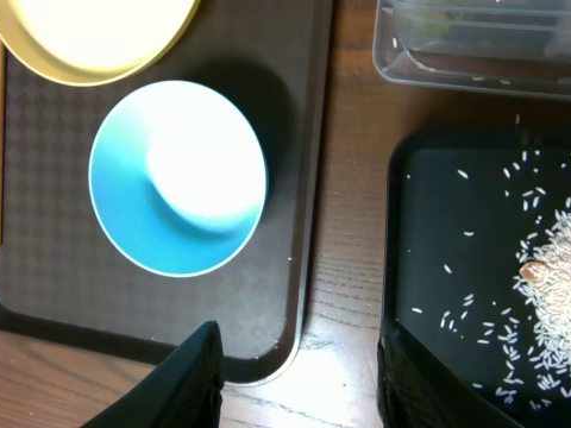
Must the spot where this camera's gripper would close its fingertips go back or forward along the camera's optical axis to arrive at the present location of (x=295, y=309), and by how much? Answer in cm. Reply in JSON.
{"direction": "forward", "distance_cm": 17.5}

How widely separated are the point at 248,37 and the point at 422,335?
234mm

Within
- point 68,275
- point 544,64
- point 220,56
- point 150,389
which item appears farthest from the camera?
point 68,275

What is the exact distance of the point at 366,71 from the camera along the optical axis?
25.0cm

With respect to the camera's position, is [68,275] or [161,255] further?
[68,275]

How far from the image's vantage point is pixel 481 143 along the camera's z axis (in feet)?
0.769

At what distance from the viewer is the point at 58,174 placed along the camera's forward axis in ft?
1.025

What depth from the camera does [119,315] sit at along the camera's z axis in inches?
12.31

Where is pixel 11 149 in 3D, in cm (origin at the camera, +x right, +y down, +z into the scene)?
(-22.7, -5.4, 32.1)

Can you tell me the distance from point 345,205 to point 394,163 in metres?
0.042

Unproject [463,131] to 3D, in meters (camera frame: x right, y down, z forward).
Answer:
(0.111, -0.051, 0.237)

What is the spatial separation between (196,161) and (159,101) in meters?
0.049

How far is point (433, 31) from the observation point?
215 millimetres

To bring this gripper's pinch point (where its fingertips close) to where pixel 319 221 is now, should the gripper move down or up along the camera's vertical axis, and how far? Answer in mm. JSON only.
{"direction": "up", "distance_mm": 29}

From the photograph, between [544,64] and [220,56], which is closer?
[544,64]

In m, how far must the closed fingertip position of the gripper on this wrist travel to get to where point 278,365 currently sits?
0.194

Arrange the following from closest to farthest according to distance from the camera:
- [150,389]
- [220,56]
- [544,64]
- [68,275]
[150,389], [544,64], [220,56], [68,275]

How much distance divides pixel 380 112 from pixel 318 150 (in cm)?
4.7

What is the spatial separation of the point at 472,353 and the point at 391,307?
0.059 m

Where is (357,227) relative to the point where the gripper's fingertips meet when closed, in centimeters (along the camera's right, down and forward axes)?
(4.7, -2.5, 16.7)

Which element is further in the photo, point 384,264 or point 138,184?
point 138,184

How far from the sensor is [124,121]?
9.87 inches

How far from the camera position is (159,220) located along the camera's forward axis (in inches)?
11.17

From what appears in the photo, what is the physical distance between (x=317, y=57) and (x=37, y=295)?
0.299 metres

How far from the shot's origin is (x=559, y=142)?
0.735 ft

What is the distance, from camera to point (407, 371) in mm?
70

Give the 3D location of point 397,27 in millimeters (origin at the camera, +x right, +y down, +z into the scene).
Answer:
(68, -112, 230)
